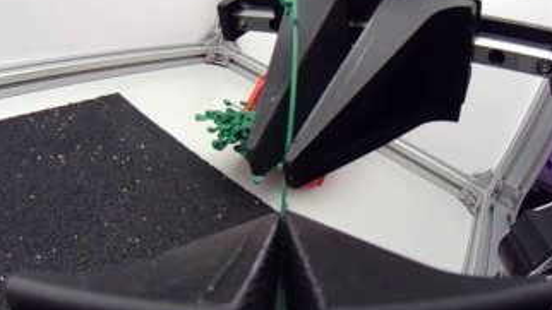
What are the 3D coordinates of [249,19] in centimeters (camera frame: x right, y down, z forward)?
(-1.3, -6.5, 17.8)

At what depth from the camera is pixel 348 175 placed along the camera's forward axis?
64.9 cm

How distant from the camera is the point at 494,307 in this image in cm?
3.8

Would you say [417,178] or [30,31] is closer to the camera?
[30,31]

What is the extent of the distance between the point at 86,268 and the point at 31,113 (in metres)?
0.281

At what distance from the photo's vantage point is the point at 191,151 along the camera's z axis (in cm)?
54.0

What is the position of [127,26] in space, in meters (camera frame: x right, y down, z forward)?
(-0.295, -0.249, 0.698)

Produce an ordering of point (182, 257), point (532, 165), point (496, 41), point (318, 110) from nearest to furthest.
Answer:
point (182, 257) < point (318, 110) < point (496, 41) < point (532, 165)

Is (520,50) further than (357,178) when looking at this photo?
No

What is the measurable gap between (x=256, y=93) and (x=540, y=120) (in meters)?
0.506

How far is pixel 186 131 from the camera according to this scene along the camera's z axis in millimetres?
601

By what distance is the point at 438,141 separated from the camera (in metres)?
0.742

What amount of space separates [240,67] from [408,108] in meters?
0.799

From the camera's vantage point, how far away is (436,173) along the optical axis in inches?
28.80

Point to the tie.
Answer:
[294,88]

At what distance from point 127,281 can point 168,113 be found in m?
0.612

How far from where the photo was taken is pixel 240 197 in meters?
0.487

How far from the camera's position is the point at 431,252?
1.719 ft
